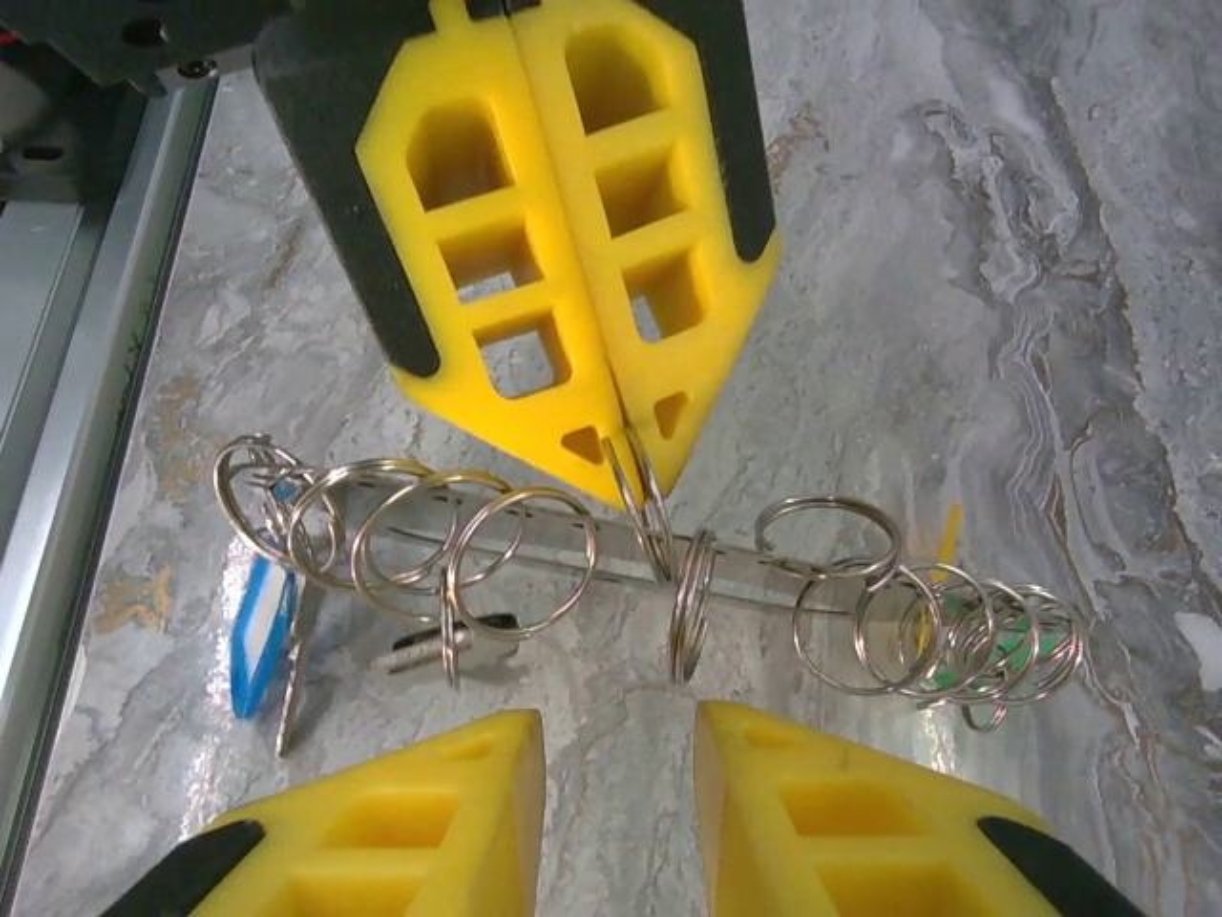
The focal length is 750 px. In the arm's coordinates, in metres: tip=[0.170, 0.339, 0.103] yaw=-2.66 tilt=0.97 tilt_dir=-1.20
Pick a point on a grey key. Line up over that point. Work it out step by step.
Grey key: at (430, 654)
Going straight down, the gripper lands at: (562, 807)
Error right in the image ≈ -0.032 m
Error up in the image ≈ 0.034 m
Image right, in the arm's axes = (cos(yaw), sin(yaw)) = (cos(-2.66), sin(-2.66)) = (-0.886, -0.463)
Image up, in the arm's axes = (-sin(yaw), cos(yaw)) = (0.463, -0.886)
Move = error right × image right + error up × image up = -0.032 × (-0.886, -0.463) + 0.034 × (0.463, -0.886) = (0.044, -0.015) m
Target = tip + move = (0.170, 0.339) + (0.044, -0.015) = (0.214, 0.324) m
Length of the move = √(0.044² + (-0.015)²) = 0.046 m
Lined up before the move (within 0.02 m)? 0.046 ≥ 0.02, so no
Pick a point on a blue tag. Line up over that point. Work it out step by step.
Blue tag: at (258, 635)
Going straight down, the gripper lands at: (562, 807)
Error right in the image ≈ -0.070 m
Error up in the image ≈ 0.035 m
Image right, in the arm's axes = (cos(yaw), sin(yaw)) = (cos(-2.66), sin(-2.66)) = (-0.886, -0.463)
Image up, in the arm's axes = (-sin(yaw), cos(yaw)) = (0.463, -0.886)
Move = error right × image right + error up × image up = -0.070 × (-0.886, -0.463) + 0.035 × (0.463, -0.886) = (0.078, 0.001) m
Target = tip + move = (0.170, 0.339) + (0.078, 0.001) = (0.248, 0.340) m
Length of the move = √(0.078² + 0.001²) = 0.078 m
Lined up before the move (within 0.02 m)? 0.078 ≥ 0.02, so no
